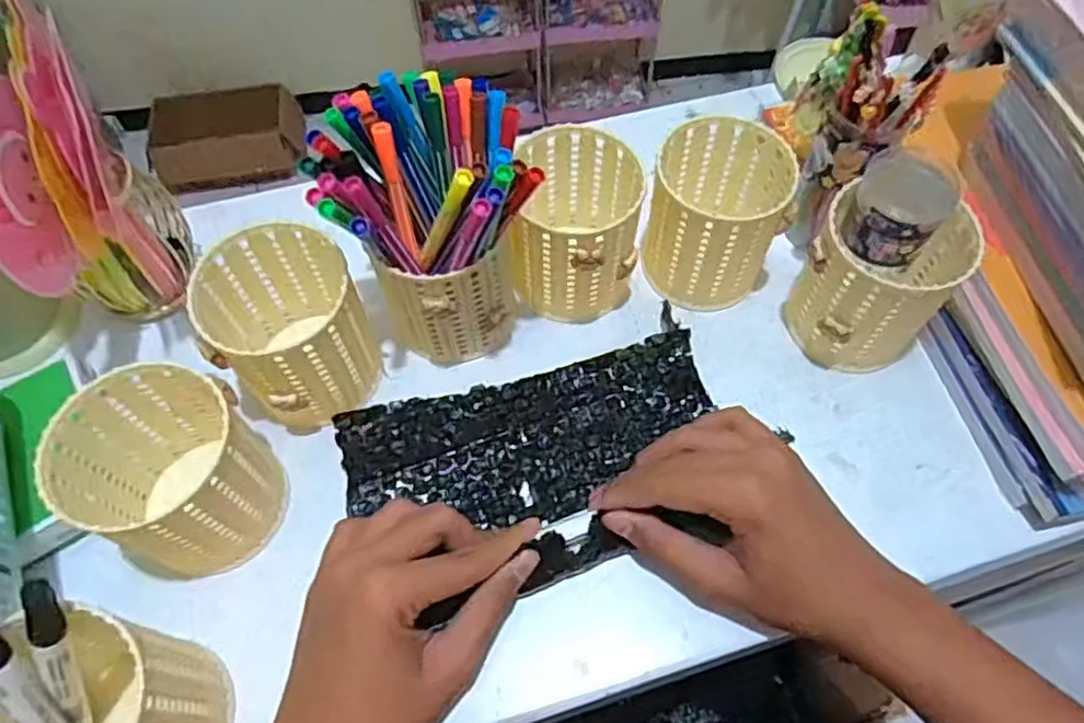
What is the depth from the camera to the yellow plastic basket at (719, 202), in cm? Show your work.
Opposite edges: (719, 116), (719, 310)
Actual size across the view ≈ 12.7 cm
Size in pixels = 310 − 116 = 194 px
Focal length ≈ 720 px
Depth = focal length × actual size ÷ size in pixels = 720 × 12.7 ÷ 194 = 47.1 cm
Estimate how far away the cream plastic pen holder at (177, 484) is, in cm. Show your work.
Opposite edges: (34, 476), (287, 476)
Actual size across the view ≈ 13.4 cm
Size in pixels = 287 − 34 = 253 px
Depth = focal length × actual size ÷ size in pixels = 720 × 13.4 ÷ 253 = 38.1 cm
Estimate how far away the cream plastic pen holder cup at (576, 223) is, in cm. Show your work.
Opposite edges: (576, 124), (576, 322)
Actual size across the view ≈ 12.9 cm
Size in pixels = 322 − 124 = 198 px
Depth = focal length × actual size ÷ size in pixels = 720 × 12.9 ÷ 198 = 46.9 cm
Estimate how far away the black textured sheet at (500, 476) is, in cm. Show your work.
Opposite edges: (346, 501), (711, 408)
Actual size across the view ≈ 22.3 cm
Size in pixels = √((711 − 346)² + (501 − 408)²) = 377 px
Depth = focal length × actual size ÷ size in pixels = 720 × 22.3 ÷ 377 = 42.6 cm
